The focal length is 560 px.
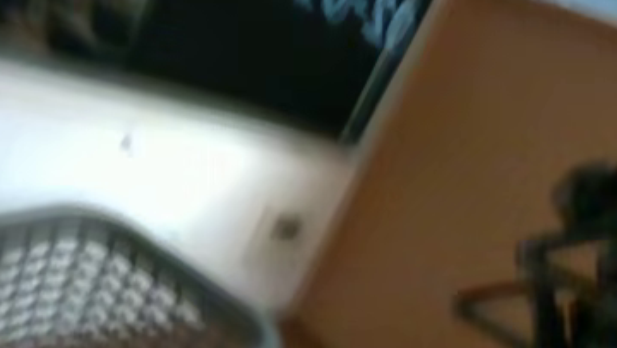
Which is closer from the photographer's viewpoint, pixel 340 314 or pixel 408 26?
pixel 408 26

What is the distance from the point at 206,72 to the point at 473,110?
0.507 meters

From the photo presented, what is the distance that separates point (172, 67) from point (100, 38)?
107 millimetres

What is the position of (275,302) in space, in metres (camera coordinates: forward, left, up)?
(1.171, 0.072, -0.275)

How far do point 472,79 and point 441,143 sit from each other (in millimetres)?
127

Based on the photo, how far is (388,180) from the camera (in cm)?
114.4

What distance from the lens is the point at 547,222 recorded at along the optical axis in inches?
36.65

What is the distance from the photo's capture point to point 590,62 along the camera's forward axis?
898mm

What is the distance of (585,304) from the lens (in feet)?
1.186

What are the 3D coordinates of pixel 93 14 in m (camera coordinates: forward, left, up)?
(0.656, 0.250, 0.184)

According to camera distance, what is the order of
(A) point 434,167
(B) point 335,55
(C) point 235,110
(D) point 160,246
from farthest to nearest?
(A) point 434,167 > (B) point 335,55 > (C) point 235,110 > (D) point 160,246

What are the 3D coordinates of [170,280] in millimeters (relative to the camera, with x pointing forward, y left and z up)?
(651, 165, -127)

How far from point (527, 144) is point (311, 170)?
38.4 cm

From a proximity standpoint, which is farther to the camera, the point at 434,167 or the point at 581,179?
the point at 434,167

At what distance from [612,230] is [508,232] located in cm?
70.2

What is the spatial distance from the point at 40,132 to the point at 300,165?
479 mm

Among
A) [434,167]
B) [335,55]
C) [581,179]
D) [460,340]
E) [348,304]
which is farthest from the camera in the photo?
[348,304]

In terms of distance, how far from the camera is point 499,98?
1002 millimetres

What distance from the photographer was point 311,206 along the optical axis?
112.2 cm

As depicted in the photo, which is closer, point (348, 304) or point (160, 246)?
point (160, 246)

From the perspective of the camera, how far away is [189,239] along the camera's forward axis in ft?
3.104

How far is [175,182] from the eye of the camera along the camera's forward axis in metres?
0.861

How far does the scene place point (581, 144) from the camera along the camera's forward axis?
90.6 cm
